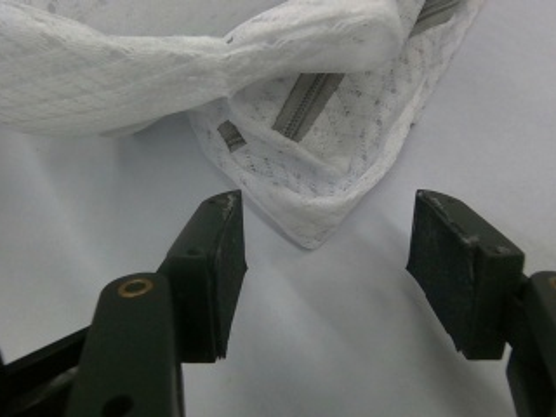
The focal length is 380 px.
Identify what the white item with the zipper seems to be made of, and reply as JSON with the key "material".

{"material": "mesh fabric"}

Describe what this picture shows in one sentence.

Two black gripper fingers point toward a crumpled white mesh item with a grey zipper, lying on a plain pale surface.

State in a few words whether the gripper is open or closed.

The gripper is open.

Between the surface at x=7, y=336 and the grey zipper located at x=310, y=105, what's closest to the camera?

The grey zipper located at x=310, y=105

Which of the surface at x=322, y=148 or the surface at x=285, y=39 is the shorter distance from the camera?

The surface at x=285, y=39

